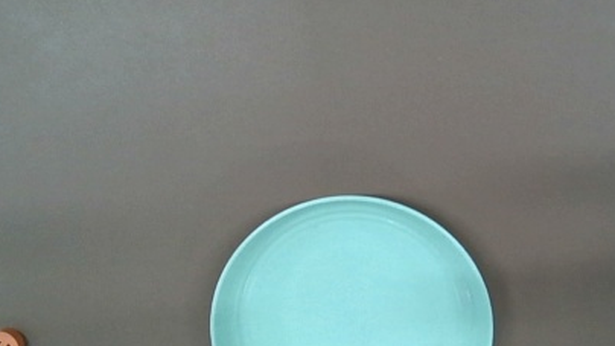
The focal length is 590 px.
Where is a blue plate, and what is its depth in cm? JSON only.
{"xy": [353, 326], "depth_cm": 43.5}
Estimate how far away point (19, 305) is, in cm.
44.4
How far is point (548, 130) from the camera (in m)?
0.40
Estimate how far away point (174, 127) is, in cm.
41.2
